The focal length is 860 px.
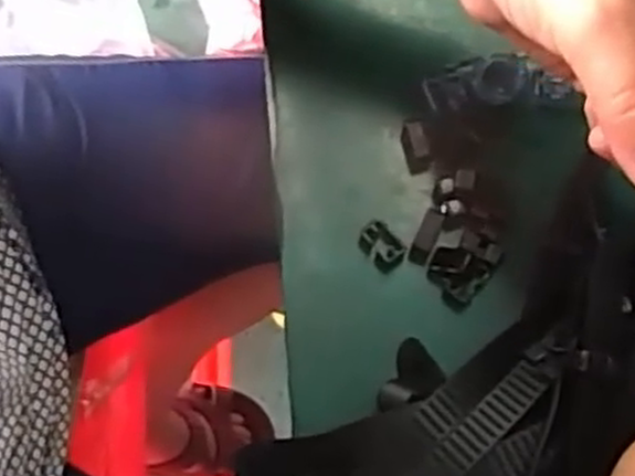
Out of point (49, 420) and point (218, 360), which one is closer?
point (49, 420)

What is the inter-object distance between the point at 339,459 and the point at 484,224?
98 millimetres

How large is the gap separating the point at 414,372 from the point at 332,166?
8.5cm

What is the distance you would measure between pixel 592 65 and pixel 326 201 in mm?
122

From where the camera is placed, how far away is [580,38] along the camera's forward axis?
0.752 ft

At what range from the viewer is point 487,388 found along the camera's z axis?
0.943ft

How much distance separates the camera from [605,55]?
227 millimetres

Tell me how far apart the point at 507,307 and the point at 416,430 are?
0.062 metres

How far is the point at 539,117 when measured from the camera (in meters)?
0.331

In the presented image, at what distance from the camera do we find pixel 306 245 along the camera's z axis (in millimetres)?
320

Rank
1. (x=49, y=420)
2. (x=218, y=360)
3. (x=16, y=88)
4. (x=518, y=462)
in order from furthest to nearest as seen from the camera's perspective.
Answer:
(x=218, y=360) > (x=16, y=88) > (x=49, y=420) > (x=518, y=462)

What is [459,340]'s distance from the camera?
1.020 feet

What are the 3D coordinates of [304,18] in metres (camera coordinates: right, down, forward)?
(-0.005, -0.091, 0.358)

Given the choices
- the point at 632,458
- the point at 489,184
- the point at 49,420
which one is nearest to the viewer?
the point at 632,458

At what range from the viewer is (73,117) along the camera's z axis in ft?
1.649

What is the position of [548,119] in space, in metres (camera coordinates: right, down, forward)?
(0.089, -0.046, 0.331)

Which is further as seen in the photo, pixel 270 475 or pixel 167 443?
pixel 167 443

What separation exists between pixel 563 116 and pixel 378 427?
140mm

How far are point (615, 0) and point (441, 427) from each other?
5.55 inches

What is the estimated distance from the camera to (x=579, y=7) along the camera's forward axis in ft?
0.749

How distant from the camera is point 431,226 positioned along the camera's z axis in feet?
1.027

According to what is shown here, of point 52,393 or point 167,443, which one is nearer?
point 52,393

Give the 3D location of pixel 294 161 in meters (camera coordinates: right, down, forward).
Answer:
(-0.009, -0.029, 0.330)
